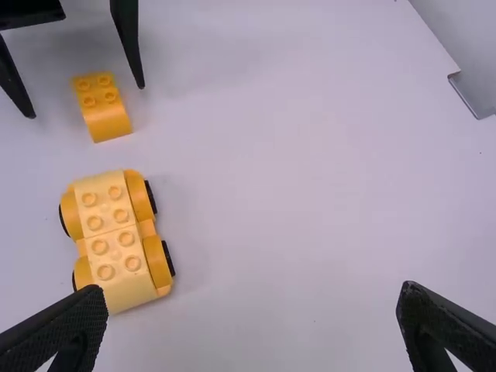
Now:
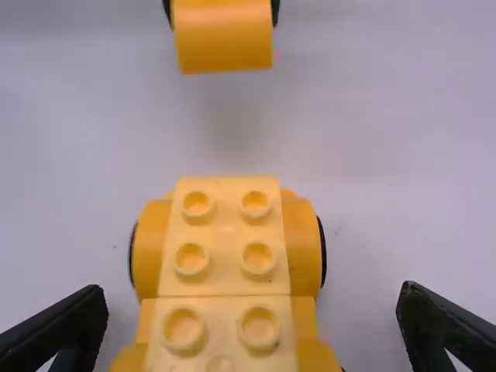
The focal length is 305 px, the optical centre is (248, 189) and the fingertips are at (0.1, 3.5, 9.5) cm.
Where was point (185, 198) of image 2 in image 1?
[82, 197]
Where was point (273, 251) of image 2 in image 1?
[125, 210]
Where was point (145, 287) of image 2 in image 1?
[76, 235]
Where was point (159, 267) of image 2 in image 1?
[80, 227]
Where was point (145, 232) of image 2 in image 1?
[67, 212]
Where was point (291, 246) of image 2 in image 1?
[135, 201]
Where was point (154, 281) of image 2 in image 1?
[80, 232]
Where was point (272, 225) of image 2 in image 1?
[124, 199]
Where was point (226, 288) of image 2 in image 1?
[110, 229]
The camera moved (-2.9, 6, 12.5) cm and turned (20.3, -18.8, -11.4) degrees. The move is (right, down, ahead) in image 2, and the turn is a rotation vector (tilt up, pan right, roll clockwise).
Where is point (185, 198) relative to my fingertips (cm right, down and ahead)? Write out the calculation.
Match in image 1: (82, 197)
Lens distortion: small
Corrected for the turn = (82, 197) rotated by (-20.3, 18.8, 11.4) degrees = (182, 281)
Parallax in y = 281 - 198 = 83 px
Pixels from centre = 281 - 189 = 92 px
Depth = (focal length * move down - pixels from centre * move ahead) / parallax = (305 * 6 - 92 * 12.5) / 83 = (1830 - 1150) / 83 = 680 / 83 = 8.2 cm
Right of the camera = (x - centre x) * depth / focal length = (185 - 248) * 8.2 / 305 = -1.7 cm
Down from the camera = (y - centre y) * depth / focal length = (198 - 189) * 8.2 / 305 = 0.2 cm
Offset = (right, down, depth) - fingertips = (-1.7, 0.2, 8.2) - (0.1, 3.5, 9.5) = (-1.8, -3.3, -1.3) cm
Between the fingers? no
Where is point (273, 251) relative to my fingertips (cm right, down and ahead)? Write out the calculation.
Match in image 1: (125, 210)
Lens distortion: small
Corrected for the turn = (125, 210) rotated by (-20.3, 18.8, 11.4) degrees = (214, 304)
Parallax in x = 214 - 273 = -59 px
Pixels from centre = 214 - 248 = -34 px
Depth = (focal length * move right - pixels from centre * move ahead) / parallax = (305 * (-2.9) - (-34) * 12.5) / (-59) = (-884.5 - (-425)) / (-59) = -459.5 / (-59) = 7.8 cm
Right of the camera = (x - centre x) * depth / focal length = (273 - 248) * 7.8 / 305 = 0.6 cm
Down from the camera = (y - centre y) * depth / focal length = (251 - 189) * 7.8 / 305 = 1.6 cm
Offset = (right, down, depth) - fingertips = (0.6, 1.6, 7.8) - (0.1, 3.5, 9.5) = (0.5, -1.9, -1.7) cm
Between the fingers? no
